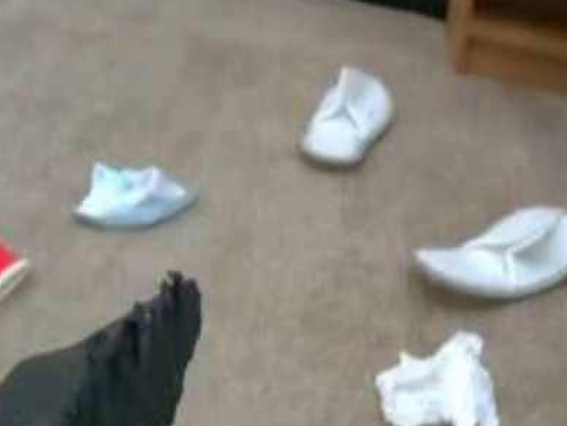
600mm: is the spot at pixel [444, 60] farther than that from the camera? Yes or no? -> Yes
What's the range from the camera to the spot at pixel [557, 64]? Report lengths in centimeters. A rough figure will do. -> Estimated at 134cm.
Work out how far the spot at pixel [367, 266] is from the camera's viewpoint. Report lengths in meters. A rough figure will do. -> Roughly 0.81m.
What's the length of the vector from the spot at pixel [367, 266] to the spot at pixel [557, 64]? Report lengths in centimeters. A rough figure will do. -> Close to 74cm.
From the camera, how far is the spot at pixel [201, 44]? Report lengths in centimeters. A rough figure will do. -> Close to 131cm.
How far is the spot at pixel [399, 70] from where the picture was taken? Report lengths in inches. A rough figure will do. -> The camera is 53in from the spot at pixel [399, 70].
